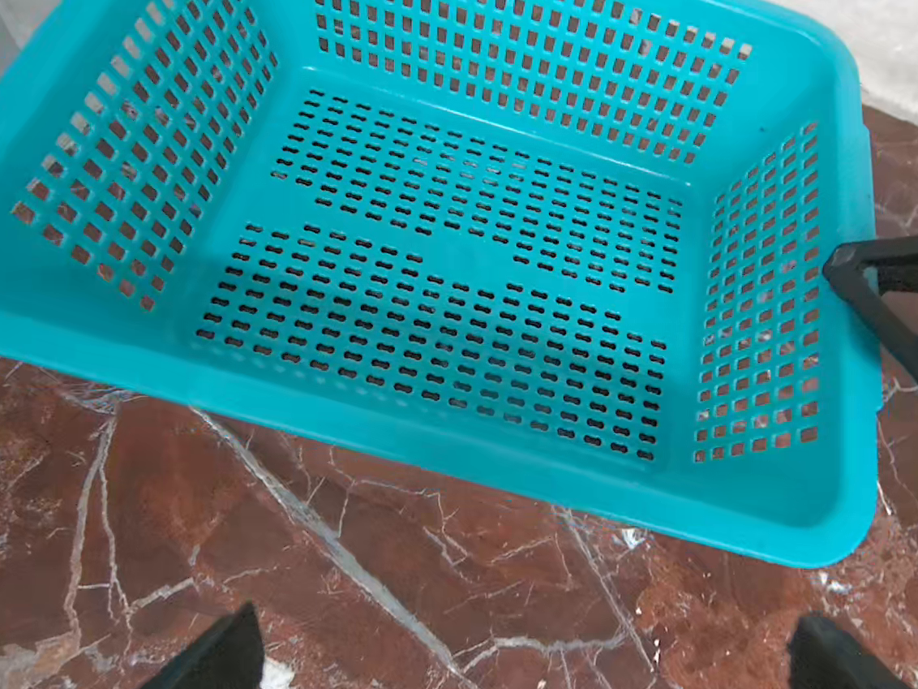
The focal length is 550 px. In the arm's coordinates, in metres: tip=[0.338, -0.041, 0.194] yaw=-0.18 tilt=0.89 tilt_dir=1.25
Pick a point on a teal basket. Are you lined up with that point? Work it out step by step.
Teal basket: at (397, 180)
Going straight down, the gripper lands at: (449, 615)
Error right in the image ~ -0.044 m
Error up in the image ~ 0.227 m
Image right, in the arm's axes = (cos(yaw), sin(yaw)) = (cos(-0.18), sin(-0.18)) = (0.984, -0.179)
Image up, in the arm's axes = (-sin(yaw), cos(yaw)) = (0.179, 0.984)
Move = error right * image right + error up * image up = -0.044 * (0.984, -0.179) + 0.227 * (0.179, 0.984) = (-0.003, 0.231) m
Goal = tip + move = (0.338, -0.041) + (-0.003, 0.231) = (0.335, 0.190) m
Distance to move = sqrt((-0.003)**2 + 0.231**2) = 0.231 m
Lined up (within 0.02 m)? 0.231 >= 0.02, so no
